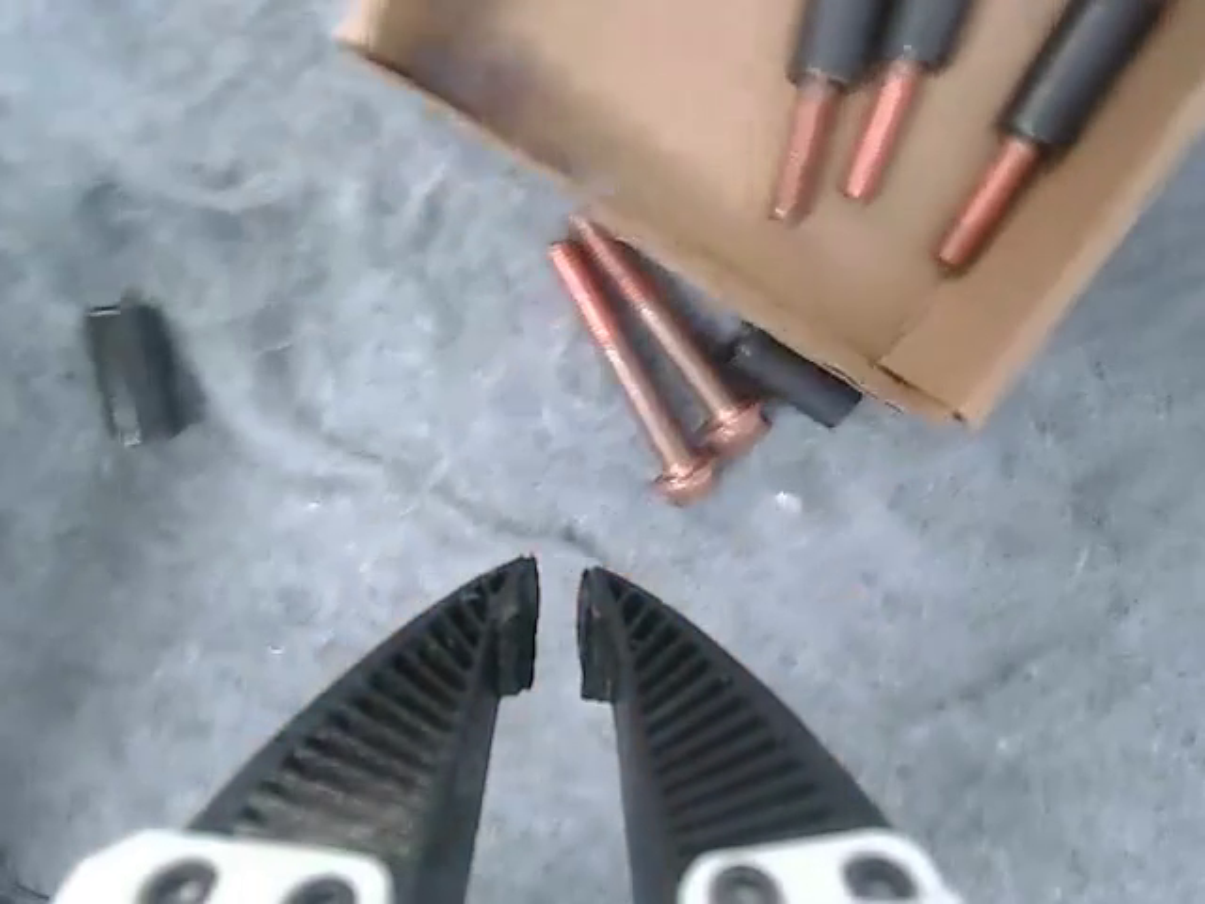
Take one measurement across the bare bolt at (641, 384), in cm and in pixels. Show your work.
Real size ≈ 7.4 cm
Edge pixels: (570, 242), (698, 498)
Size in the image = sqrt((698 - 570)^2 + (498 - 242)^2) = 286 px
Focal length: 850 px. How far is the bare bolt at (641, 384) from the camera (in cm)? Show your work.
Depth = focal length * real size / size in the image = 850 * 7.4 / 286 = 22.0 cm
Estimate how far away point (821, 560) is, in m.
0.238
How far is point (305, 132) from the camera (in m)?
0.209
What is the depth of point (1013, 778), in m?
0.256
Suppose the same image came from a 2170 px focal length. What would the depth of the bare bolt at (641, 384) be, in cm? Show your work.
Depth = focal length * real size / size in the image = 2170 * 7.4 / 286 = 56.1 cm
